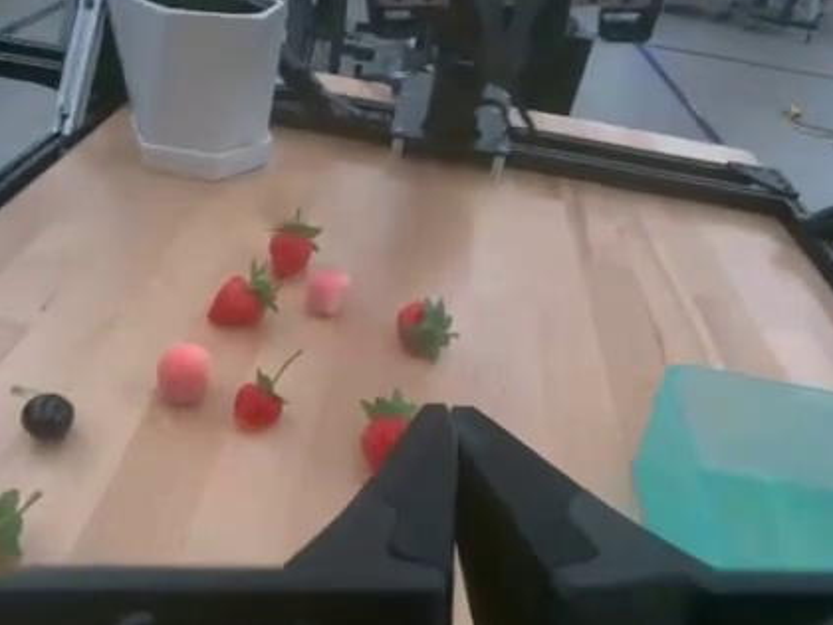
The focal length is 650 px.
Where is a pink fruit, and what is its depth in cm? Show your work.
Position in the image: (187, 360)
Edges: (183, 344), (183, 403)
Span in pixels = 403 - 344 = 59 px
Actual span ≈ 3.4 cm
Distance = focal length * actual span / span in pixels = 650 * 3.4 / 59 = 37.5 cm
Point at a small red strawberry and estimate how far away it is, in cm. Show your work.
Position in the image: (425, 322)
Edges: (417, 302), (436, 359)
Span in pixels = sqrt((436 - 417)^2 + (359 - 302)^2) = 60 px
Actual span ≈ 4.0 cm
Distance = focal length * actual span / span in pixels = 650 * 4.0 / 60 = 43.3 cm
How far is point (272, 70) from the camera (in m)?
0.57
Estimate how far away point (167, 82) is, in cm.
52.9
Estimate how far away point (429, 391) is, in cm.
41.3
